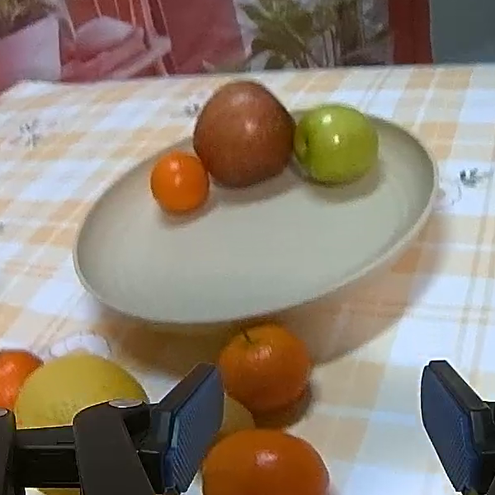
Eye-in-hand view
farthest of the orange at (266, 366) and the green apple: the green apple
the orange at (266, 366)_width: 3.5 centimeters
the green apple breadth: 4.7 centimeters
